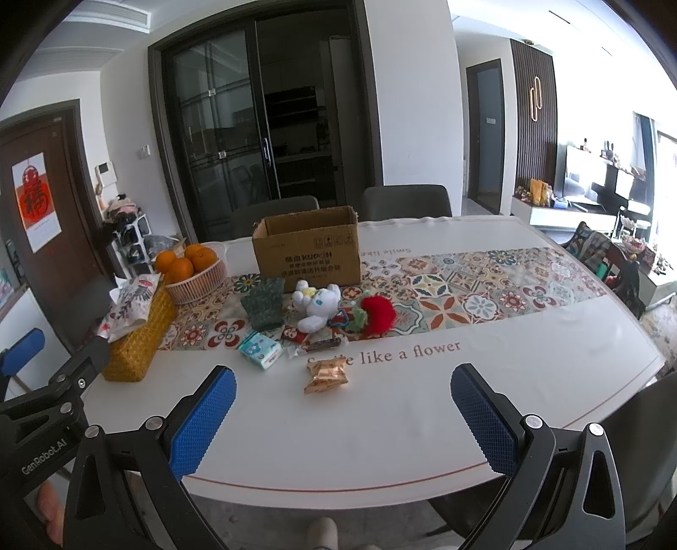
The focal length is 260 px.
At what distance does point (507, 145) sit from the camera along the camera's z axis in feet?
7.227

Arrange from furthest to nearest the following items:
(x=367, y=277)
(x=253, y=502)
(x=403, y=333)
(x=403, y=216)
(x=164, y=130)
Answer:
(x=164, y=130)
(x=403, y=216)
(x=367, y=277)
(x=403, y=333)
(x=253, y=502)

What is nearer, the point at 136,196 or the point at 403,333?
the point at 403,333

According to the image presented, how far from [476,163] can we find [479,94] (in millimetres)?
1162

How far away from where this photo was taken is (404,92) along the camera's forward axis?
1.259 m

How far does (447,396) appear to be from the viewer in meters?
0.351

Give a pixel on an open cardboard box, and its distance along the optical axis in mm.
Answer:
(307, 250), 549 mm

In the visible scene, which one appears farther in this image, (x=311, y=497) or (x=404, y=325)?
(x=404, y=325)

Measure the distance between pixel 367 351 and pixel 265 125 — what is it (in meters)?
1.667

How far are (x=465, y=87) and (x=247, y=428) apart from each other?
173.36 inches

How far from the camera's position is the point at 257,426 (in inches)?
13.41

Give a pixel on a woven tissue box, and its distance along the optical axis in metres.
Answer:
[138,334], 0.427 metres

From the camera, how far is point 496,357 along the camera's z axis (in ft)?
1.287

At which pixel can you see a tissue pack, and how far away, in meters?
[260,349], 0.434 meters

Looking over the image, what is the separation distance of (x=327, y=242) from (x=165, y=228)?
1846 millimetres

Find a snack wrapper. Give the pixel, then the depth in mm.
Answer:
[325,377], 372 mm

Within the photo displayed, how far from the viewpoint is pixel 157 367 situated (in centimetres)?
44.1

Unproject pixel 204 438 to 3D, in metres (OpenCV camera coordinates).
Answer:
(-0.051, 0.054, 0.076)

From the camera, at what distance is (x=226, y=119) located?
139.2 centimetres

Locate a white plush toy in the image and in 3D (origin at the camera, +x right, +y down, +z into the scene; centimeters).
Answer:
(317, 307), at (-4.5, 3.0, 48.6)

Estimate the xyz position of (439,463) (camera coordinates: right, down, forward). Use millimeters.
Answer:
(126, 223, 267)

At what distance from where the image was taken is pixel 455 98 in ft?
4.135

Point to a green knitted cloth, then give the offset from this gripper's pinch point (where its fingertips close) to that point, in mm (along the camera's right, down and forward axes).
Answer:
[263,306], offset (-165, -6, 399)
